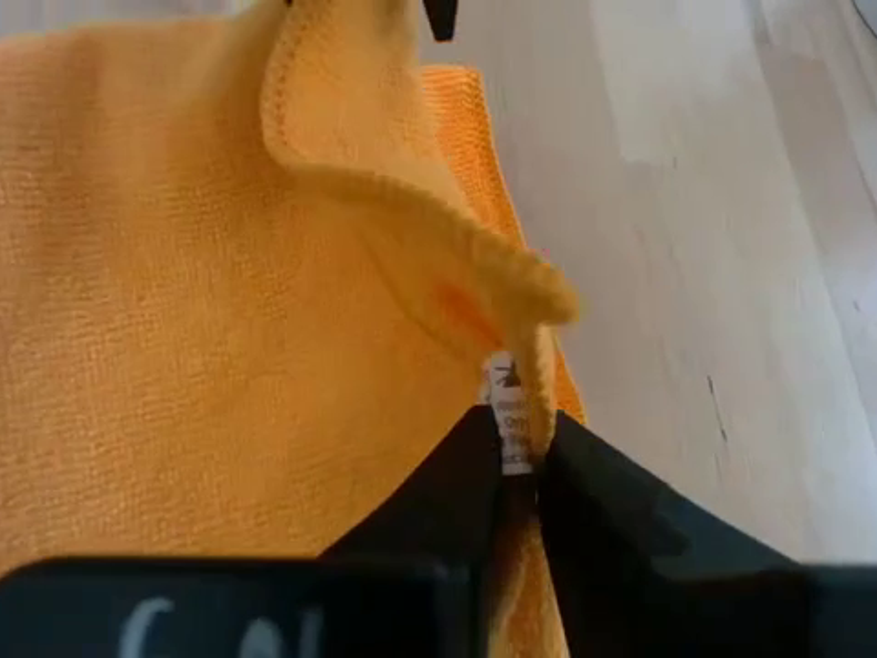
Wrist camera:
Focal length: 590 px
In its own frame, the gripper should go toward the orange microfiber towel at (209, 273) by seven centimetres to the left and two centimetres up.
From the viewpoint of this photo, the orange microfiber towel at (209, 273) is fifteen centimetres away.
